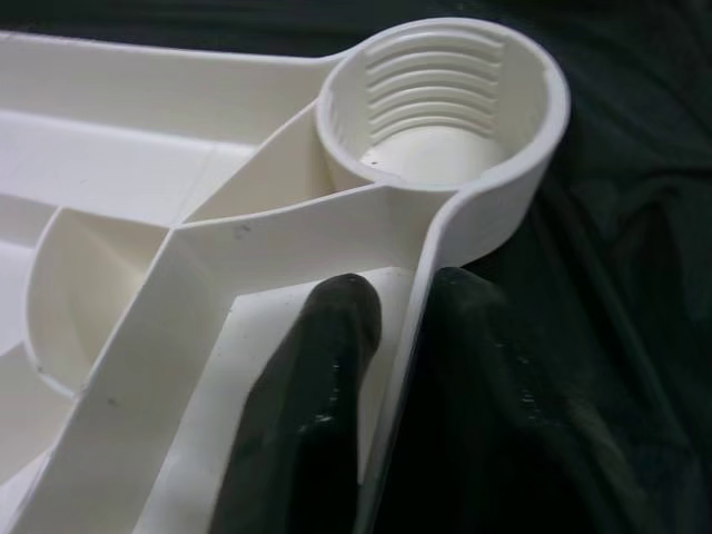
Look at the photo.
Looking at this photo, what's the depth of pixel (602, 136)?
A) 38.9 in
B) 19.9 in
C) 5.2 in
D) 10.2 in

C

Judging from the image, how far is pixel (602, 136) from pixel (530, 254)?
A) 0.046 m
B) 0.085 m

A

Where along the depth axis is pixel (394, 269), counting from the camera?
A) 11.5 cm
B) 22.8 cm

A

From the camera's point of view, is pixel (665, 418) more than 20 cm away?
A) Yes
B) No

B

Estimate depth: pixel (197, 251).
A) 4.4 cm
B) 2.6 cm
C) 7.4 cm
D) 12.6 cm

D

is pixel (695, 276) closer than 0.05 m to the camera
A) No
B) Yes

A

